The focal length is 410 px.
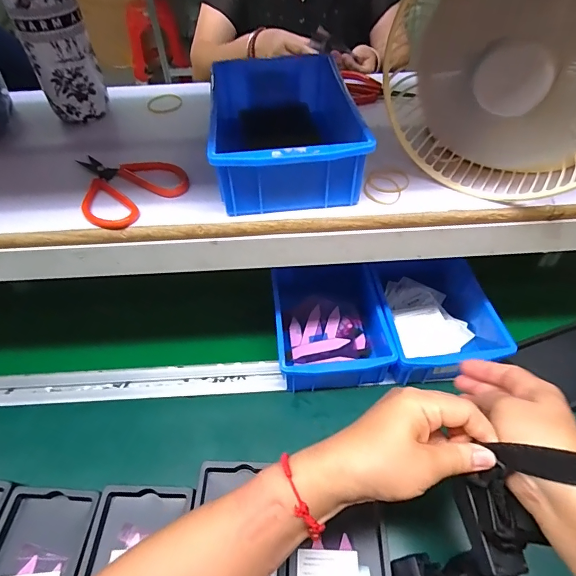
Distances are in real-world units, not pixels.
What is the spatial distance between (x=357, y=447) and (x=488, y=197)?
0.250 m

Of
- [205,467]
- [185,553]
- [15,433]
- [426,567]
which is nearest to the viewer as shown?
[185,553]

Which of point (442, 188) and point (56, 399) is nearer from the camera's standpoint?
point (442, 188)

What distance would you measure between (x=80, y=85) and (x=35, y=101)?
4.21 inches

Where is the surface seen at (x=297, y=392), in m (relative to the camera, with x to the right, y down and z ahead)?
(0.011, 0.126, 0.492)

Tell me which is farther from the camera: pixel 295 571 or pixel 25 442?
pixel 25 442

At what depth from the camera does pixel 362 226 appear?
0.362 m

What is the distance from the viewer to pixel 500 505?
0.287 meters

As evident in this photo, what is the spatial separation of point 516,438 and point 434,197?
209 mm

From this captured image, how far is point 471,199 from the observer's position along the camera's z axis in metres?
0.368

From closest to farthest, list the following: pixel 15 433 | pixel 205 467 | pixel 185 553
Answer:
pixel 185 553
pixel 205 467
pixel 15 433

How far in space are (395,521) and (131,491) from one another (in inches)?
11.09

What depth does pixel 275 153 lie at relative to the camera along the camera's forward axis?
12.18 inches

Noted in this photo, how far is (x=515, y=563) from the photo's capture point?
0.290m

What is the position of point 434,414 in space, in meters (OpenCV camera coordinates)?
(0.101, 0.088, 0.282)

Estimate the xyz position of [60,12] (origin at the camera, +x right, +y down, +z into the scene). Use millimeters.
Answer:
(-222, -268, 398)

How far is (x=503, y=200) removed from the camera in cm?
36.3

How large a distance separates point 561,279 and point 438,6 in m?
0.675

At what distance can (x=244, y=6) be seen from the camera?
861 millimetres

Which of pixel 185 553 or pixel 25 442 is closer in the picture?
pixel 185 553

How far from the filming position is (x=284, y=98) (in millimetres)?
452

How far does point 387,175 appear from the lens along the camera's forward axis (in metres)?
0.390

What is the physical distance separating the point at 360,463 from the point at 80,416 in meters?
0.369
